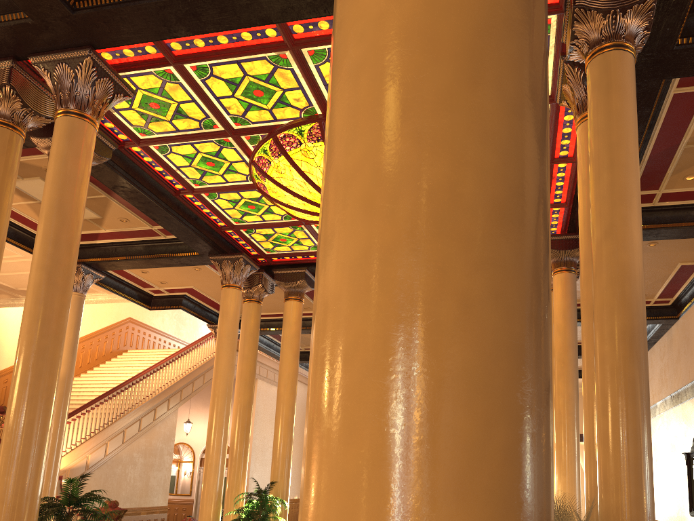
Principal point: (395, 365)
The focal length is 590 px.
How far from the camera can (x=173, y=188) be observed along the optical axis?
333 inches

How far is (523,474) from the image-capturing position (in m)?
0.71

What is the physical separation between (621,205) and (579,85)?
5.80 feet

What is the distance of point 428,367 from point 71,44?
6.19 meters

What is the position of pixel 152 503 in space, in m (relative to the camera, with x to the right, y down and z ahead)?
(-6.22, 3.60, 15.36)

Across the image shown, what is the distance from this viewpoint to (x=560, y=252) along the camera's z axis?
8.99 metres

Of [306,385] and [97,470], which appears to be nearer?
[97,470]

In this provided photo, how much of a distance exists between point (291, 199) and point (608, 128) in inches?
183

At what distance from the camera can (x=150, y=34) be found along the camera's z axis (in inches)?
203

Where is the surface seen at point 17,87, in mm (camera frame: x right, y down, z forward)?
(-3579, -2613, 5550)

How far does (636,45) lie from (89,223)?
8.69 m

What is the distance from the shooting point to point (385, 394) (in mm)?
700

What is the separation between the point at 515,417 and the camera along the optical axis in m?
0.71

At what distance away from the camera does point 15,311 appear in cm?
1569

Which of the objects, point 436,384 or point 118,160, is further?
point 118,160

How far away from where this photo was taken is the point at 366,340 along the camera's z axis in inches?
28.5

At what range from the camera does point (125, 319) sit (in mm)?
20047

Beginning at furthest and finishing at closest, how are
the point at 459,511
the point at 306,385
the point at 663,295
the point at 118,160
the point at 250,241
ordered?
1. the point at 306,385
2. the point at 663,295
3. the point at 250,241
4. the point at 118,160
5. the point at 459,511

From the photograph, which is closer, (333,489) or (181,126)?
(333,489)

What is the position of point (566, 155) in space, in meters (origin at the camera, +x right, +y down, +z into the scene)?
(2.12, -2.63, 7.36)

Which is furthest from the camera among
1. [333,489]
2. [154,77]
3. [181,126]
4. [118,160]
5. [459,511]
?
[118,160]

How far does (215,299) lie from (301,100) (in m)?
8.09

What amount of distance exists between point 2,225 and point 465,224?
6.22m
